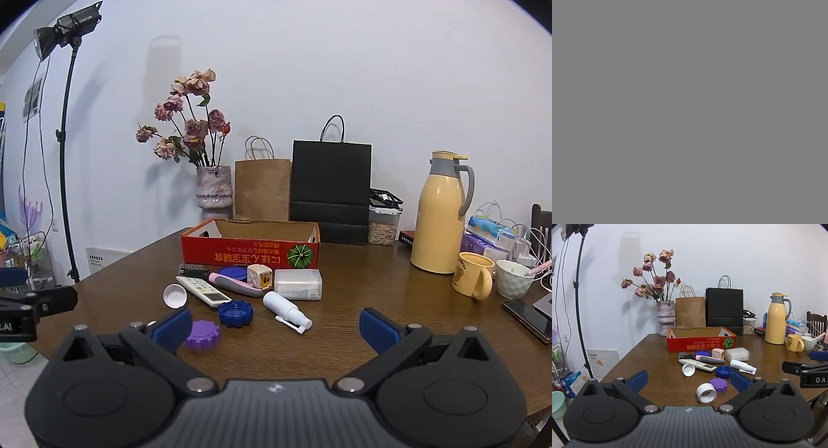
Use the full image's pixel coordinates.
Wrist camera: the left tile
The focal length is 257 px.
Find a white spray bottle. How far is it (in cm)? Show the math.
Position in the image: (286, 308)
Endpoints: (281, 322), (293, 303)
Apparent size = sqrt((293 - 281)**2 + (322 - 303)**2) = 22 px
Actual size ~ 3.5 cm
Distance from the camera = focal length * actual size / apparent size = 257 * 3.5 / 22 = 40.9 cm
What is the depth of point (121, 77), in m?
0.877
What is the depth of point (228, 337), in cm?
34.2
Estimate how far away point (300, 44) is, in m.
0.734
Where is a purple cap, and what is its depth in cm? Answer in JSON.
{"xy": [203, 335], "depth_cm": 31.7}
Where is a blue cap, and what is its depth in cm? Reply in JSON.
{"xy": [235, 313], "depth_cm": 37.4}
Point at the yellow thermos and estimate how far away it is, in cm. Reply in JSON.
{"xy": [441, 214], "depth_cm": 53.1}
